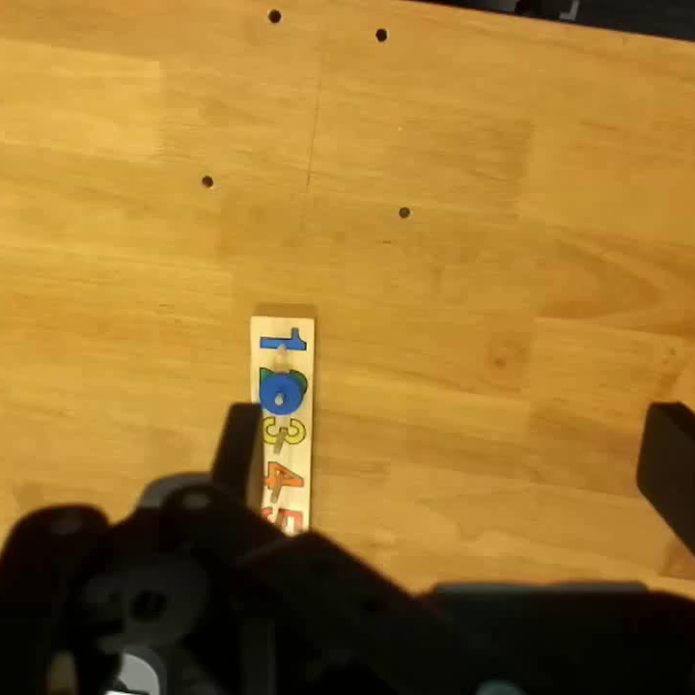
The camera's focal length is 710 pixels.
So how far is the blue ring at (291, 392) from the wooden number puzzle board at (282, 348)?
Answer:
3.8 centimeters.
